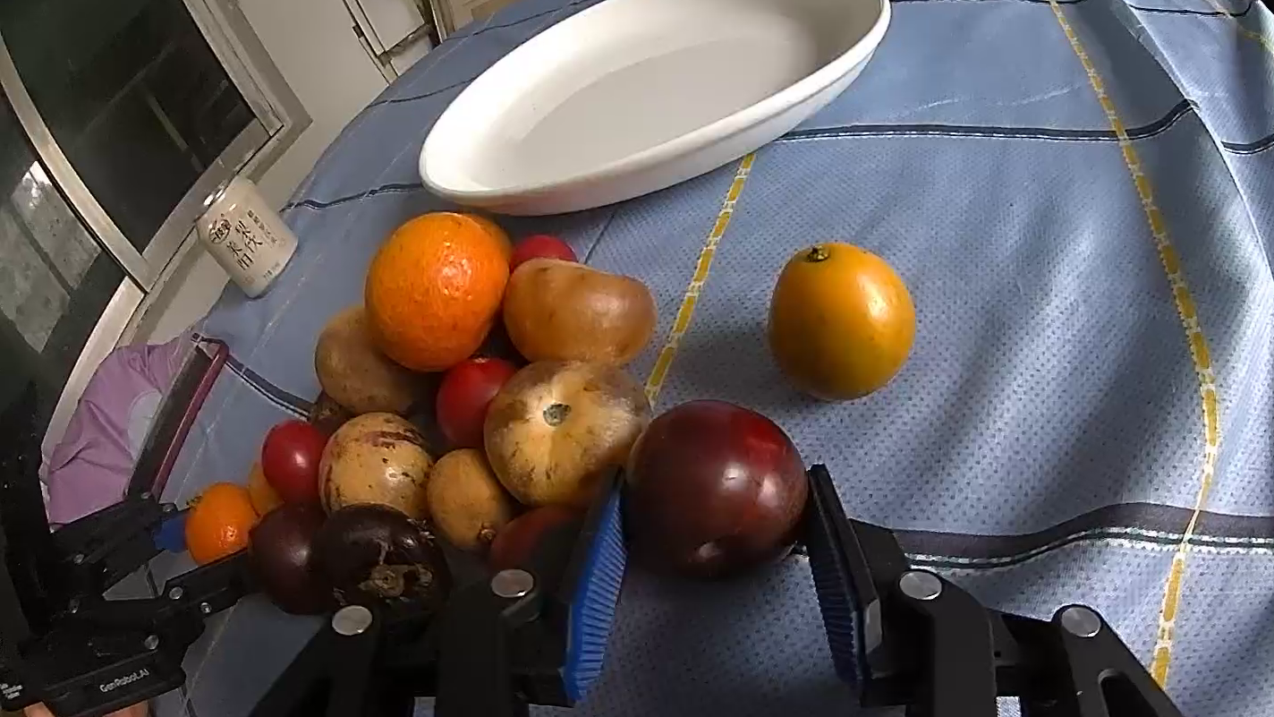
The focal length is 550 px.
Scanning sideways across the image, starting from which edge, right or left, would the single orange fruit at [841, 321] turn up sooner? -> right
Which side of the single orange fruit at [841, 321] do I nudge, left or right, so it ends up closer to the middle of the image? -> right
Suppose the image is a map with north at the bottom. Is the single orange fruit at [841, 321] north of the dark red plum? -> no
